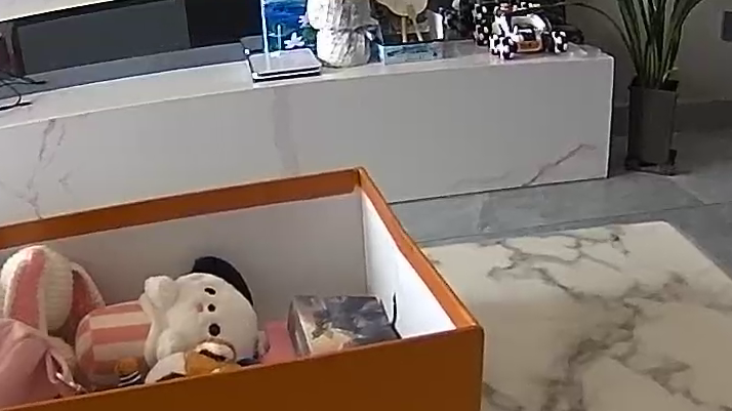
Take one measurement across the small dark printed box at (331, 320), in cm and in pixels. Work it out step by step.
True span ≈ 6.1 cm
Edges: (289, 329), (384, 310)
Apparent span = √((384 - 289)² + (329 - 310)²) = 97 px
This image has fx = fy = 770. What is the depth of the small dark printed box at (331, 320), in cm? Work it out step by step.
Depth = focal length · true span / apparent span = 770 · 6.1 / 97 = 48.4 cm
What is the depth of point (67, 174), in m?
1.55
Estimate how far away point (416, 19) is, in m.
1.63
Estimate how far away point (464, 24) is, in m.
1.75
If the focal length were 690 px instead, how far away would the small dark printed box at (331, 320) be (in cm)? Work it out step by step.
Depth = focal length · true span / apparent span = 690 · 6.1 / 97 = 43.4 cm
